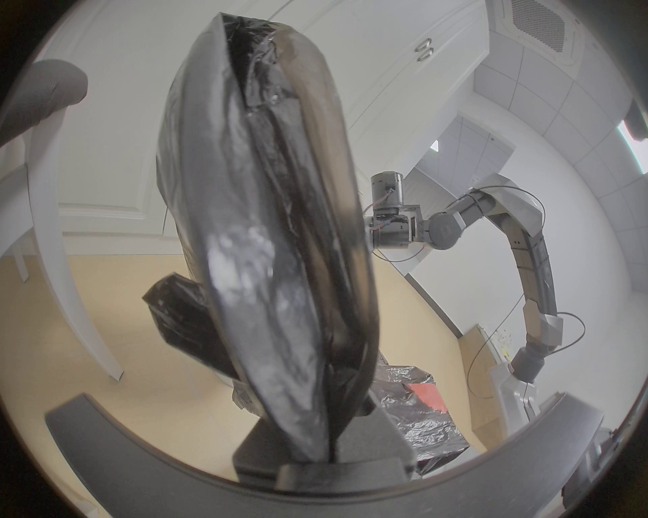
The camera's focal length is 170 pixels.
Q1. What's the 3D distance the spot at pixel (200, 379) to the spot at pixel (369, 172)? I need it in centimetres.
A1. roughly 93.9cm

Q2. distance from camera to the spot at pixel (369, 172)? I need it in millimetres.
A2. roughly 748mm

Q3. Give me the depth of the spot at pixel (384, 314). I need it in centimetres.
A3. roughly 106.5cm

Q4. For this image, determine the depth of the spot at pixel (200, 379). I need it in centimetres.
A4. roughly 27.4cm

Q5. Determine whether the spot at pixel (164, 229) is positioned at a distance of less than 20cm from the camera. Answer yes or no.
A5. no

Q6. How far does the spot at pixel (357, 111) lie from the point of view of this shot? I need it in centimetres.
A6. roughly 44.9cm

